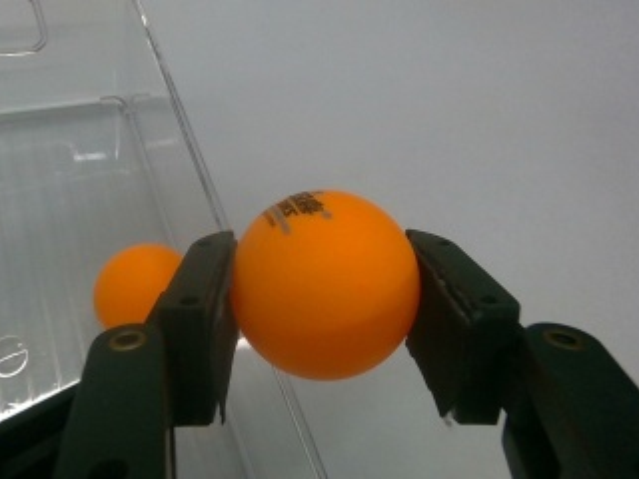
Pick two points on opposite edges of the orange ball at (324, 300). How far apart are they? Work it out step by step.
Actual size: about 3.1 cm
Edge pixels: (324, 192), (324, 378)
Size in pixels = 378 - 192 = 186 px
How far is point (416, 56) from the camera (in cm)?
32.6
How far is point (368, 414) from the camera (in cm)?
19.7
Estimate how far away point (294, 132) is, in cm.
26.2
